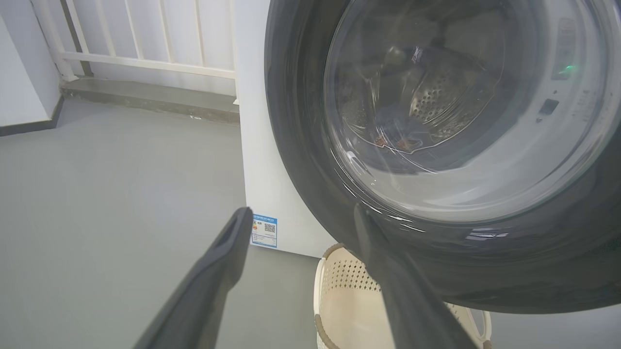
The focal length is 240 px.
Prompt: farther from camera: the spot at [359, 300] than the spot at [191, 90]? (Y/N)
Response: N

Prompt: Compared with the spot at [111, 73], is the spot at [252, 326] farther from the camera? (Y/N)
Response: N

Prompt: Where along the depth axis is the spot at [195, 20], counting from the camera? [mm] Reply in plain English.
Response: The distance between the camera and the spot at [195, 20] comes out to 1062 mm.

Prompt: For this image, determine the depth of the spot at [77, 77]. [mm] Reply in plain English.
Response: By my estimate, the spot at [77, 77] is 1251 mm from the camera.

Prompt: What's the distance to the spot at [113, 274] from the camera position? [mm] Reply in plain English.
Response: The spot at [113, 274] appears at a camera distance of 497 mm.

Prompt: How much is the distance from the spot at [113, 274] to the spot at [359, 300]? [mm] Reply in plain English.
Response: distance from the spot at [113, 274] to the spot at [359, 300] is roughly 551 mm

